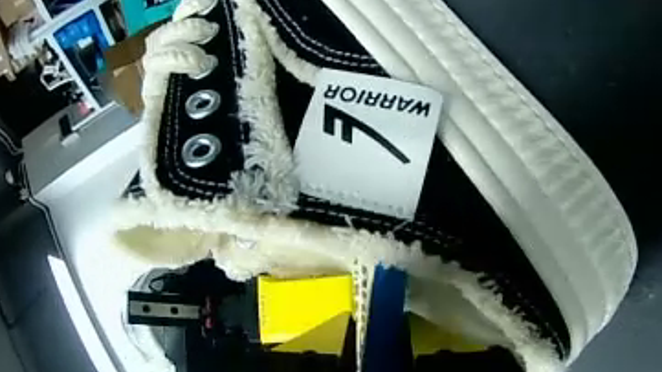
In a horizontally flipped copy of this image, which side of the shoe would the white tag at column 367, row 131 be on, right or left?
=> right
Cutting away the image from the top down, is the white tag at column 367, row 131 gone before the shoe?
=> yes
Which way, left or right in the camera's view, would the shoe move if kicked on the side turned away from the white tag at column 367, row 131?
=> left
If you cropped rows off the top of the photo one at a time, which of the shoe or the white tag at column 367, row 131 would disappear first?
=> the white tag
